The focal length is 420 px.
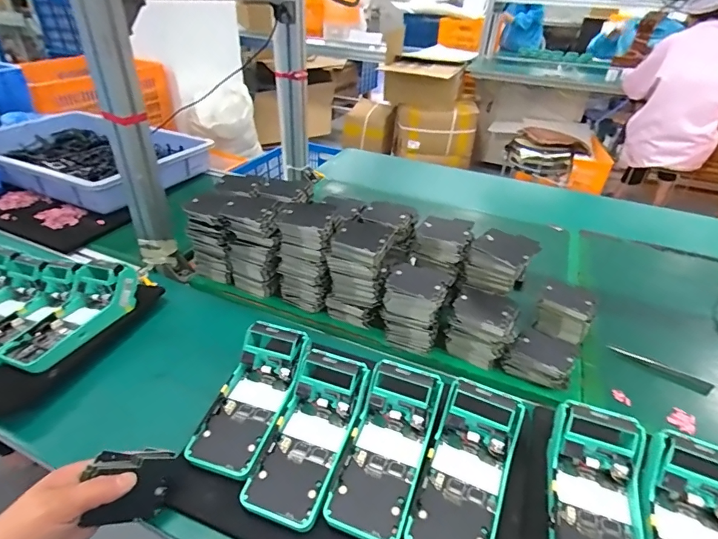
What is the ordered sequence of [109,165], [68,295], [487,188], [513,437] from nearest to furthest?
[513,437]
[68,295]
[109,165]
[487,188]

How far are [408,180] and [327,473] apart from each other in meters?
1.252

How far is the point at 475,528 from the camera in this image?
1.235 ft

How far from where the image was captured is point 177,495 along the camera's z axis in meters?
0.403

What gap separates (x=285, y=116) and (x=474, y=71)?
6.379ft

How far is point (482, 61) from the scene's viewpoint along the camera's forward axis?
2.530m

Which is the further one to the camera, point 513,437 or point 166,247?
point 166,247

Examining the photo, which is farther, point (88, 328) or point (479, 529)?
point (88, 328)

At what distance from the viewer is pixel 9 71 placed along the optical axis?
1.124 metres

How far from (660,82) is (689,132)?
25.8 cm

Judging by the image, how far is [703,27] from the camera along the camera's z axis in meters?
1.741

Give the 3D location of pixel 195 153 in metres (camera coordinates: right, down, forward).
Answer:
(-0.407, -0.288, 1.036)

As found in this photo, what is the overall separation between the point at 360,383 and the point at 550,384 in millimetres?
230

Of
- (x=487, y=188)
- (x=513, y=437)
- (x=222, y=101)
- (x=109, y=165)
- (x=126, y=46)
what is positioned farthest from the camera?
(x=222, y=101)

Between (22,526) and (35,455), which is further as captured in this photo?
(35,455)

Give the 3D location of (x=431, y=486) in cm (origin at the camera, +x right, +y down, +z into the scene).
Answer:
(7.0, 21.1, 40.6)

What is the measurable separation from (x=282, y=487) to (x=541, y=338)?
1.174ft

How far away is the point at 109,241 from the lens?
2.721 ft

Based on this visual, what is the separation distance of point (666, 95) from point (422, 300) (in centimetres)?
203.8

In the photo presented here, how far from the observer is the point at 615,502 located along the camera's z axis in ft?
1.324

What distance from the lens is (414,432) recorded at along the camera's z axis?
1.521 feet

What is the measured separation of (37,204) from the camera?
2.806 feet

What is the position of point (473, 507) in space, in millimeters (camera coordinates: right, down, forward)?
(107, 224, 392)
